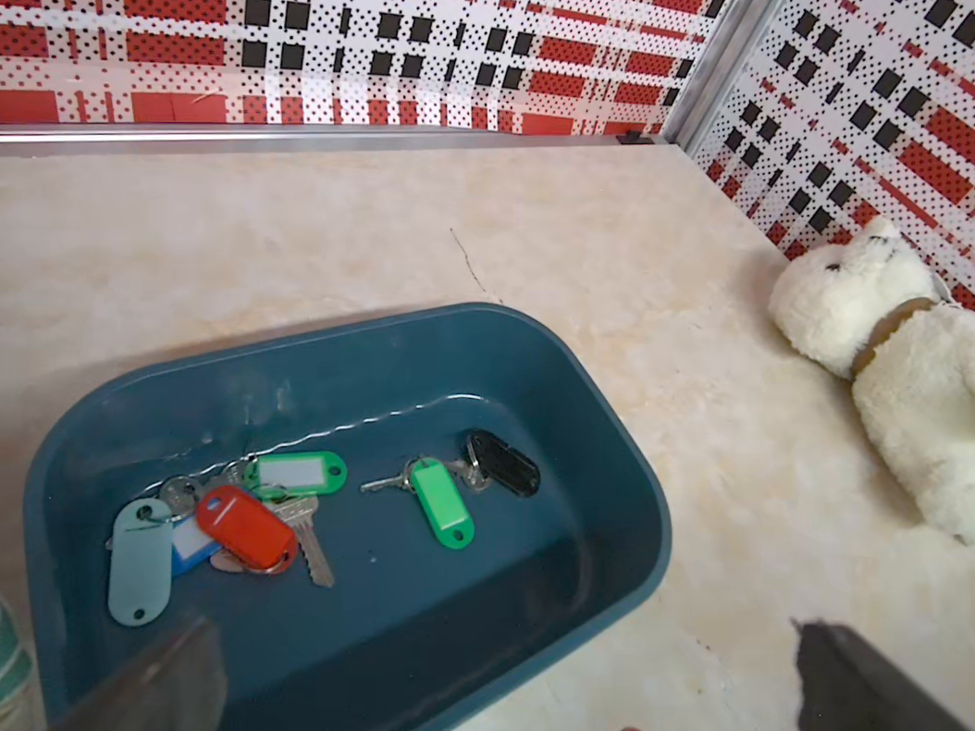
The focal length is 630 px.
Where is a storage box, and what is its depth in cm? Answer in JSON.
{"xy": [422, 643], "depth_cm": 28.4}
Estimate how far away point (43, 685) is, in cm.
17.9
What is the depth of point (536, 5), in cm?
60.2
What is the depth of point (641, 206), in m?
0.622
